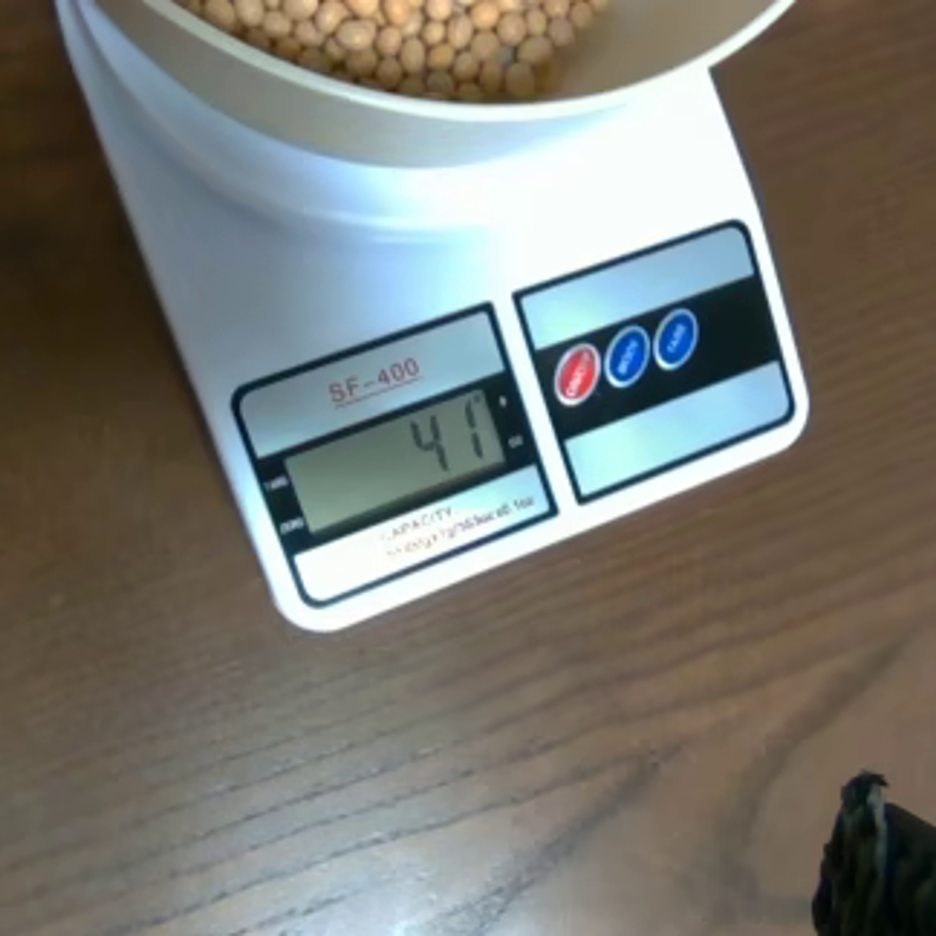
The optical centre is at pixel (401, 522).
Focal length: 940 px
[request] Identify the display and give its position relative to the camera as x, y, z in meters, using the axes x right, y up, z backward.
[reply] (0.005, 0.017, -0.226)
